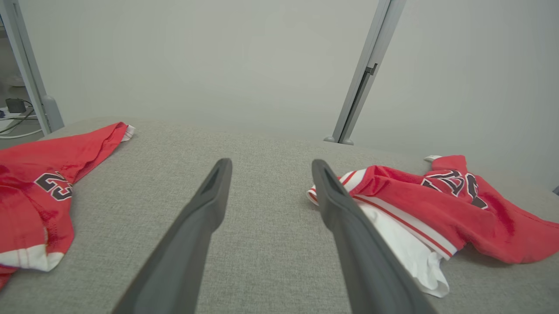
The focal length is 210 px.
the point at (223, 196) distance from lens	85 millimeters
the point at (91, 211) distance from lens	218 millimeters
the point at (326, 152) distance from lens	401 millimeters
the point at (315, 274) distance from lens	199 millimeters
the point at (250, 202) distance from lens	260 millimeters
